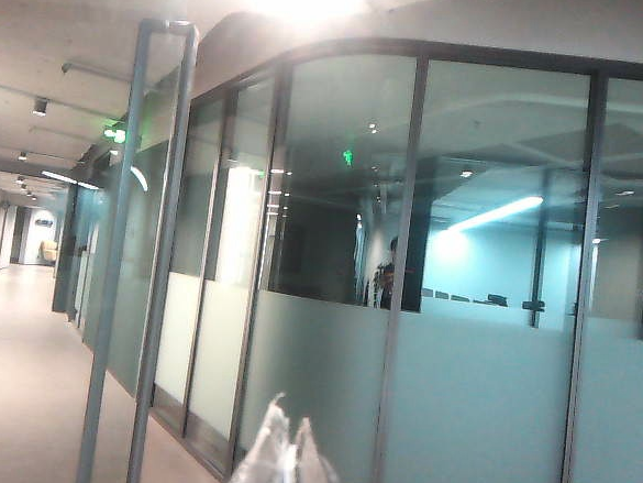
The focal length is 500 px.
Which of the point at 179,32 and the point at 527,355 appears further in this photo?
the point at 527,355

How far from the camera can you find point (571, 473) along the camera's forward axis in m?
2.537

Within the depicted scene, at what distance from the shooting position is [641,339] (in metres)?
2.603

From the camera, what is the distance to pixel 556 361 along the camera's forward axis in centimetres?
260.7

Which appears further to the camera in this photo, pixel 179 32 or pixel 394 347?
pixel 394 347

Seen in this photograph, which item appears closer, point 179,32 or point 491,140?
point 179,32

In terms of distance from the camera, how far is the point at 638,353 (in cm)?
259.7

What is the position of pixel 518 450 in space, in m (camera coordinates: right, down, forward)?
(1.029, 1.093, 2.594)

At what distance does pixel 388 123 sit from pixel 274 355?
1504 mm

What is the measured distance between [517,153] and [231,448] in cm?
241.2

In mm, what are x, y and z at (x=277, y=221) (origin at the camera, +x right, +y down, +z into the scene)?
(-275, -124, 3129)

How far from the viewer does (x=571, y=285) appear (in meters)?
2.645

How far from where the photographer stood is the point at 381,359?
2.680m

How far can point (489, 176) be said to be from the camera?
273.0 cm

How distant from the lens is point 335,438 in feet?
8.956

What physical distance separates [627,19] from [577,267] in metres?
1.284

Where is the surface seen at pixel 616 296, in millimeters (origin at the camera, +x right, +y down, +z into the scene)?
(1574, 294, 2634)

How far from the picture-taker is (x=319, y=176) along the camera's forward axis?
3003 millimetres

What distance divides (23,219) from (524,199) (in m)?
4.656

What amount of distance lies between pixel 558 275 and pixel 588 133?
0.773 meters

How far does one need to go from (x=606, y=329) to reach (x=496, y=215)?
827 mm
